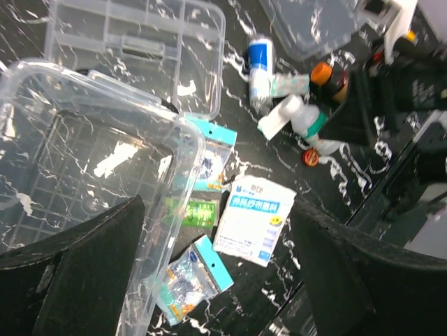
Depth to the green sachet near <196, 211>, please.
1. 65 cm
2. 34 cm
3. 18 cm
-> 2
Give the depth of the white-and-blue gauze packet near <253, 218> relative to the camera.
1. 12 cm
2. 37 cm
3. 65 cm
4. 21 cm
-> 2
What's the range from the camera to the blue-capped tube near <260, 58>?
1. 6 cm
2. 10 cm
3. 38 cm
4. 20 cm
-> 3
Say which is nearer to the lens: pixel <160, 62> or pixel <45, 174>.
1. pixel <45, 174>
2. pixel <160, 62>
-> 1
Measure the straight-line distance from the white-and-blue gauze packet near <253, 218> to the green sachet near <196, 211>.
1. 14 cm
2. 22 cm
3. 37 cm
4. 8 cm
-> 4
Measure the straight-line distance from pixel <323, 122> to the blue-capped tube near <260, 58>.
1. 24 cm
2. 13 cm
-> 2
